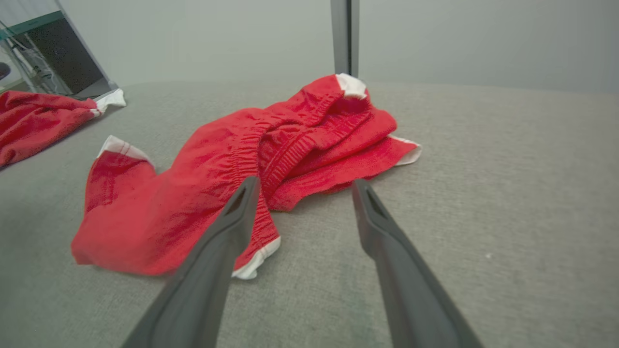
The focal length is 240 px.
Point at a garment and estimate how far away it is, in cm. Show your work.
Pixel: (312, 143)
Endpoints: (75, 235), (413, 143)
Apparent size = sqrt((413 - 75)**2 + (235 - 143)**2) = 350 px
Real size ~ 25.5 cm
Depth = focal length * real size / apparent size = 240 * 25.5 / 350 = 17.5 cm
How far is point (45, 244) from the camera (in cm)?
20.1
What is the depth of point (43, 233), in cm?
21.1
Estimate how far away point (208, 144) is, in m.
0.16
